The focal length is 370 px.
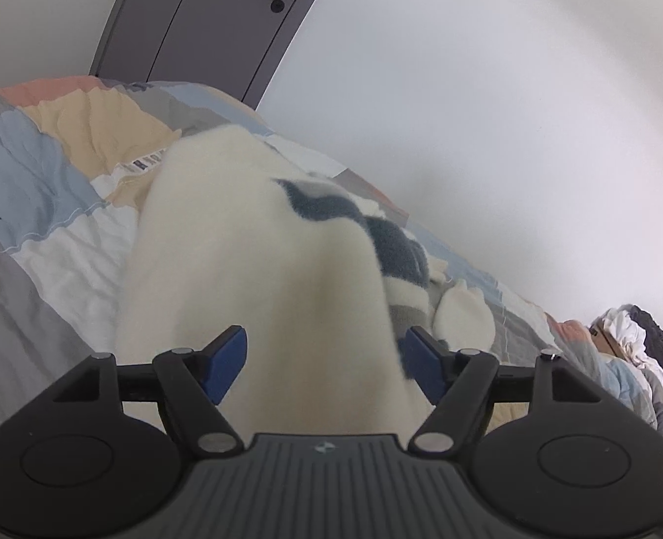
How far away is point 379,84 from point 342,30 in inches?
9.21

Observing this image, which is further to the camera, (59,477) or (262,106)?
(262,106)

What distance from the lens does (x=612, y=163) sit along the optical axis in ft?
3.470

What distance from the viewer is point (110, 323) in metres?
0.252

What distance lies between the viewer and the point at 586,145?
3.477 feet

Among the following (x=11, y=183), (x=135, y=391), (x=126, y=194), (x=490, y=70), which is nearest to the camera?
(x=135, y=391)

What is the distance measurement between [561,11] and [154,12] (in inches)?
61.38

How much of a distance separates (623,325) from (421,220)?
970 millimetres

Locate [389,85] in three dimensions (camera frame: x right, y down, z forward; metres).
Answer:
(0.198, -0.615, 1.140)

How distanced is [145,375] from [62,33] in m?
1.665

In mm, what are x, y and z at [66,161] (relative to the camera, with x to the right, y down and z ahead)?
(-301, -119, 333)

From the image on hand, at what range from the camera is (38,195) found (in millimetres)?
275

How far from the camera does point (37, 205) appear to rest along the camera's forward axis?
0.880ft

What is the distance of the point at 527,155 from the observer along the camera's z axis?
1.134 metres

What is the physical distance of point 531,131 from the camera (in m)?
1.096

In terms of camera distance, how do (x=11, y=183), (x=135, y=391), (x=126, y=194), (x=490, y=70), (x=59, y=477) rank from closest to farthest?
(x=59, y=477), (x=135, y=391), (x=11, y=183), (x=126, y=194), (x=490, y=70)

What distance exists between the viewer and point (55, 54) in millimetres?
1024

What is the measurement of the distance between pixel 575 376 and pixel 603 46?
1.458m

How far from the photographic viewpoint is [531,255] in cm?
127.8

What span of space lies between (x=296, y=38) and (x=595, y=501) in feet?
4.537

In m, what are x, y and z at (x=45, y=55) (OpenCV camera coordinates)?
(-1.144, -0.842, 0.972)

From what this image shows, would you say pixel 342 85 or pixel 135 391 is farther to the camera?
pixel 342 85

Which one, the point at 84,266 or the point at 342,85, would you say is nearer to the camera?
the point at 84,266
